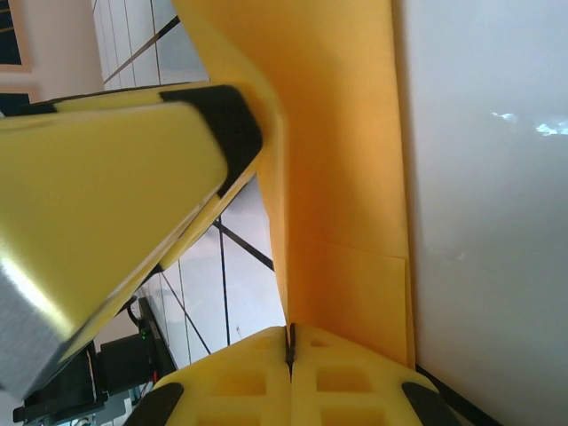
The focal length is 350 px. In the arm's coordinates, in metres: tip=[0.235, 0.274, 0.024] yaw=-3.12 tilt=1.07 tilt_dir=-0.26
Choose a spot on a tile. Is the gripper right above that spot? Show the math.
Tile: pixel (180, 66)
Going straight down, the gripper lands at: (323, 335)
Gap right in the image ≈ -0.129 m
Gap up in the image ≈ 0.093 m
Image right, in the arm's axes = (cos(yaw), sin(yaw)) = (cos(-3.12), sin(-3.12)) = (-1.000, -0.022)
Image up, in the arm's axes = (-sin(yaw), cos(yaw)) = (0.022, -1.000)
Move = gap right × image right + gap up × image up = -0.129 × (-1.000, -0.022) + 0.093 × (0.022, -1.000) = (0.131, -0.090) m
Target = tip + move = (0.235, 0.274) + (0.131, -0.090) = (0.366, 0.184) m
Length of the move = √(0.131² + (-0.090)²) = 0.159 m
Lined up (within 0.02 m)? 0.159 ≥ 0.02, so no
